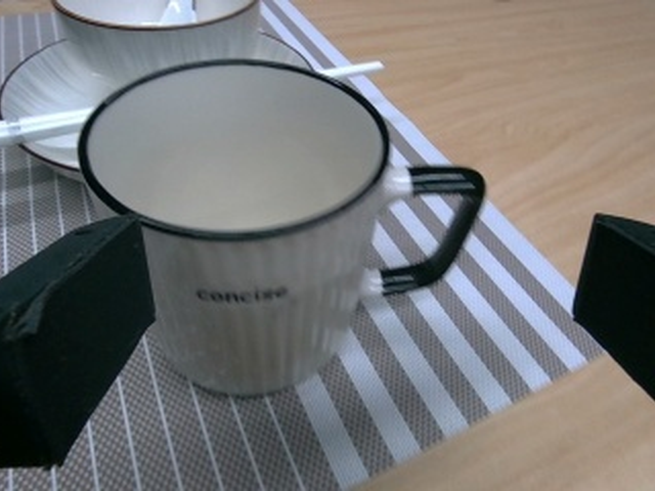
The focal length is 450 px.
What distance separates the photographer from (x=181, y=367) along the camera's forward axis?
173mm

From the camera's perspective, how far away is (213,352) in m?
0.153

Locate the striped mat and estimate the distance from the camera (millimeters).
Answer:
(434, 359), 195 millimeters

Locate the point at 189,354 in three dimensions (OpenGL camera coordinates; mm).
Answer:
(-49, -39, -160)

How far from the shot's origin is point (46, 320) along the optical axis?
0.202ft

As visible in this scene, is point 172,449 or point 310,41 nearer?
point 172,449

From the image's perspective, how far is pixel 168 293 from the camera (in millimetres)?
134

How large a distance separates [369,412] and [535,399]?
0.072 metres

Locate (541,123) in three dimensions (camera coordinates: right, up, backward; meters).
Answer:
(0.161, 0.092, -0.329)

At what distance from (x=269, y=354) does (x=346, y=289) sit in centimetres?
3.6

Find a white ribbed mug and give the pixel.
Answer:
(242, 224)

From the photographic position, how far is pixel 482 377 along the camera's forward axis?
0.191 metres

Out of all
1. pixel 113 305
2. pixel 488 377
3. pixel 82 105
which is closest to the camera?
pixel 113 305

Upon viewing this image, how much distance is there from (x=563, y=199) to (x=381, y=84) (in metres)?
0.164

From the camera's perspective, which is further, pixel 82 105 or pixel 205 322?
pixel 82 105

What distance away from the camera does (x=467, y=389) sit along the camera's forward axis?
0.186 metres

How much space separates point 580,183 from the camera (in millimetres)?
285

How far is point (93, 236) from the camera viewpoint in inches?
3.09

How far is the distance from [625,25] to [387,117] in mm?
356
